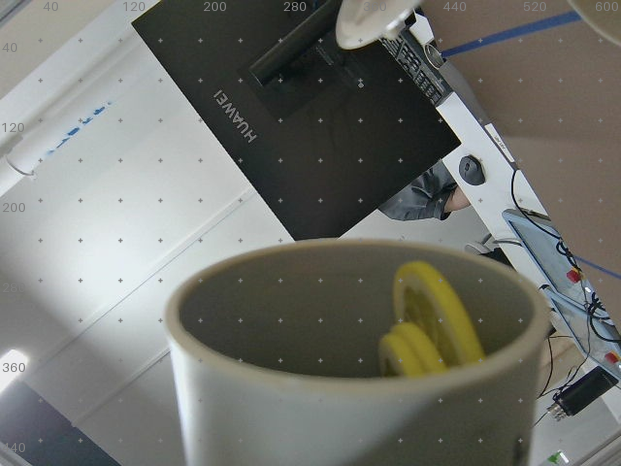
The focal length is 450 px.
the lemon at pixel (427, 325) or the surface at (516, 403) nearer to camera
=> The surface at (516, 403).
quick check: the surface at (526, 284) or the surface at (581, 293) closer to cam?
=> The surface at (526, 284).
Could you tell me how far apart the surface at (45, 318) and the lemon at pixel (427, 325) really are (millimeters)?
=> 2978 millimeters.
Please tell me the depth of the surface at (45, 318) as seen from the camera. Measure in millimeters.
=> 2595 millimeters.
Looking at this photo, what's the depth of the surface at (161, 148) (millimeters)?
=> 2477 millimeters.
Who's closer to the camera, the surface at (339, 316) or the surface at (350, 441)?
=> The surface at (350, 441).
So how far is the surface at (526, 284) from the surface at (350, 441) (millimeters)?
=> 62 millimeters.
